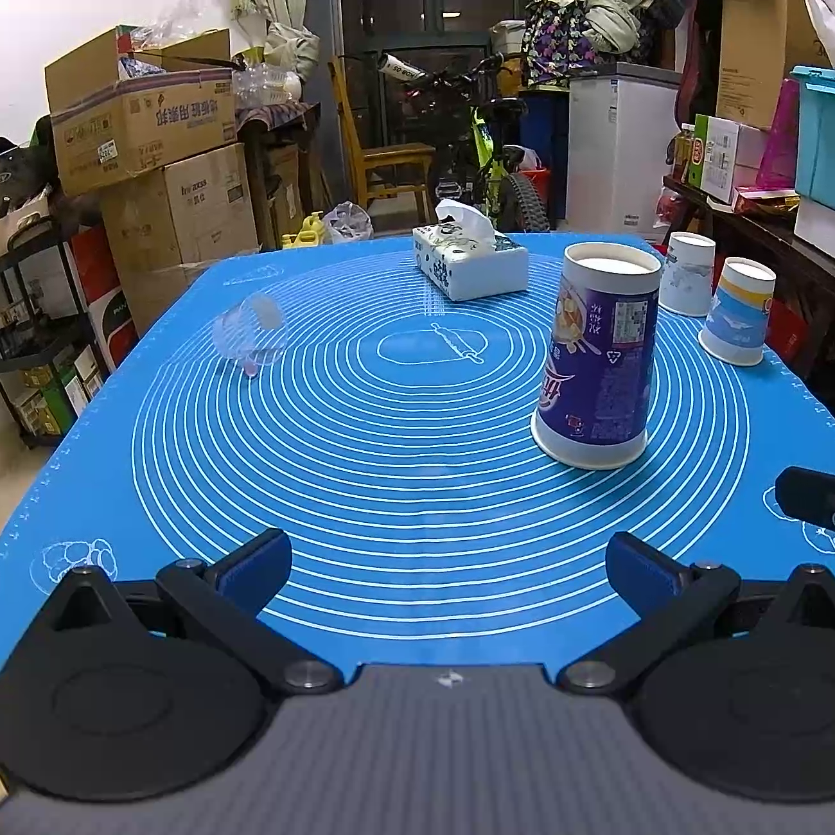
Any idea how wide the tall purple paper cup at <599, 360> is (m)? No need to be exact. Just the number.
0.06
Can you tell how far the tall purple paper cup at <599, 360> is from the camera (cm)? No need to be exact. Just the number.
25
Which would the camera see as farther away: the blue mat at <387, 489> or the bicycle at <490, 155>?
bicycle
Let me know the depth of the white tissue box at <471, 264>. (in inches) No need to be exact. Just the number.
18
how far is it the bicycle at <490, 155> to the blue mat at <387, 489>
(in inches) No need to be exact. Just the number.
50
